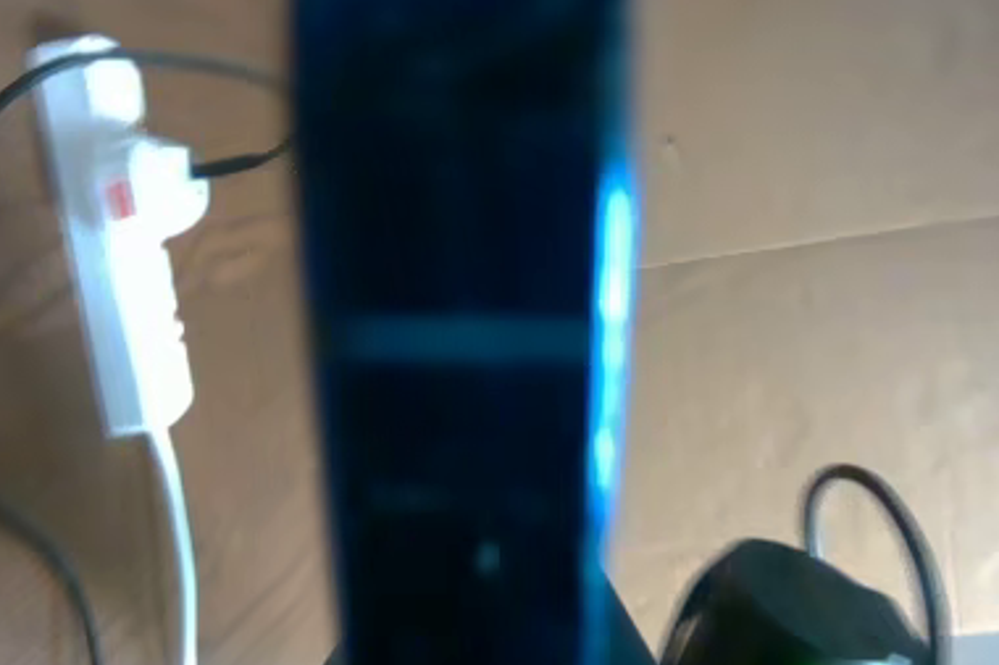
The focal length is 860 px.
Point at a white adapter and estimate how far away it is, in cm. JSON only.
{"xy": [127, 190], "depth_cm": 41.2}
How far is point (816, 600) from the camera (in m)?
0.257
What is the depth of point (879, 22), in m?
0.798
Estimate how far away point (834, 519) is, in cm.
83.5
